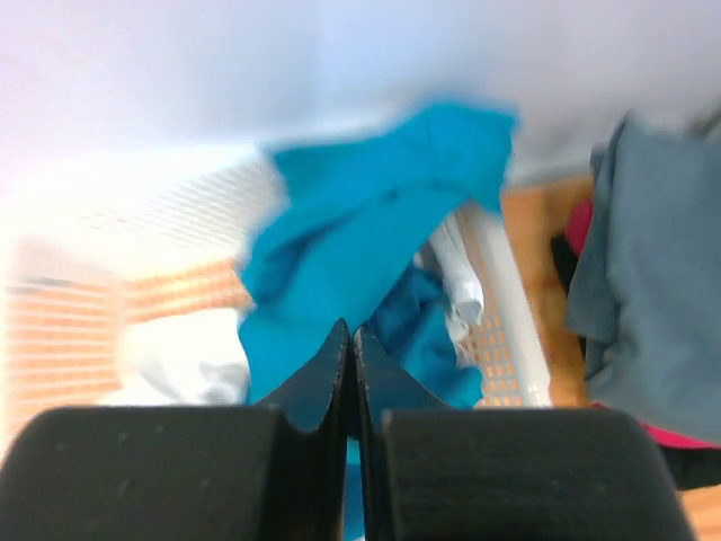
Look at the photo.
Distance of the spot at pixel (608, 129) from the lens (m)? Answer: 0.387m
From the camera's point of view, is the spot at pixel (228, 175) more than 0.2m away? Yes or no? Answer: Yes
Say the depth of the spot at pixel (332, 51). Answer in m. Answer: 0.238m
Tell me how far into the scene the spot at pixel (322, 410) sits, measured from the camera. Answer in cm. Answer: 7.3cm
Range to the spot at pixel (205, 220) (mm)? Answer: 365mm
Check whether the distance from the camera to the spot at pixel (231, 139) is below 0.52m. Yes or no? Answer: Yes
